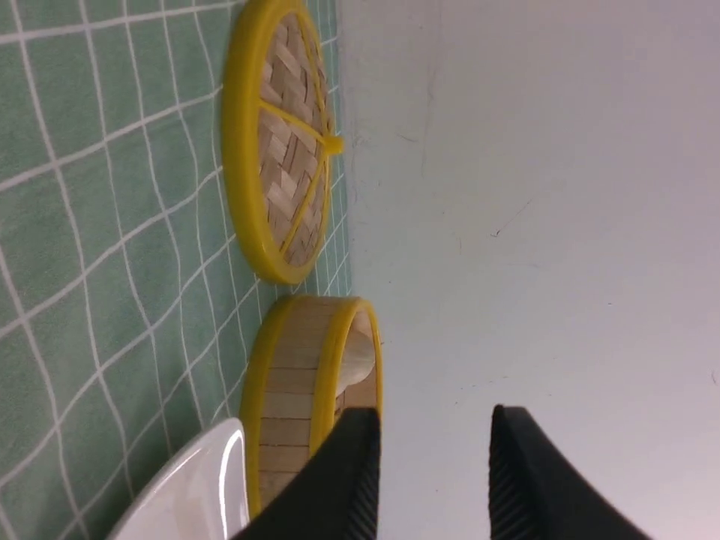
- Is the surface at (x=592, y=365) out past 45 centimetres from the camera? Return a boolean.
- true
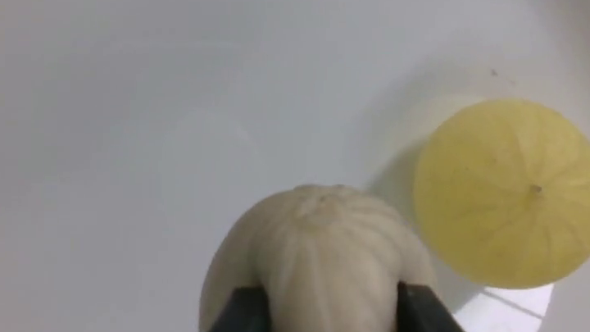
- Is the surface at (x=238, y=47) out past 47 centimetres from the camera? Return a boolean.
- false
